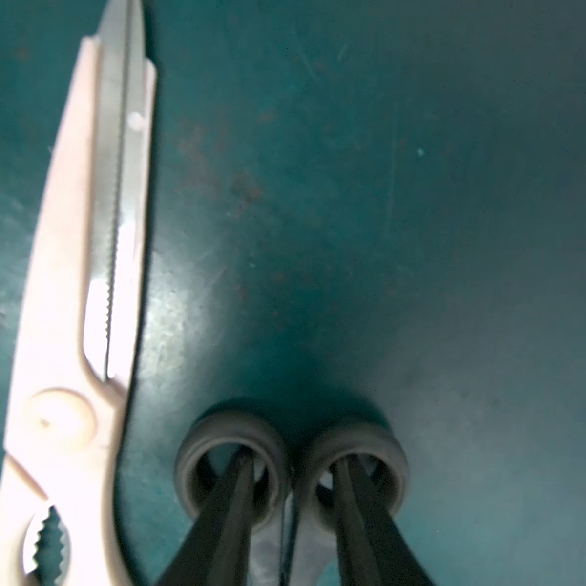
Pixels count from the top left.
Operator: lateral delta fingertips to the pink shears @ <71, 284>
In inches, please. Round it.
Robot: 2 in left
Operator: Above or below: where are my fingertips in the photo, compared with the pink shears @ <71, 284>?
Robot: below
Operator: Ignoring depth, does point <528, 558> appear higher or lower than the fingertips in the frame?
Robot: lower
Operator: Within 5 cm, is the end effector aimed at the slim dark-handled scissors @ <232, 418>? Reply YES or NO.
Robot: YES
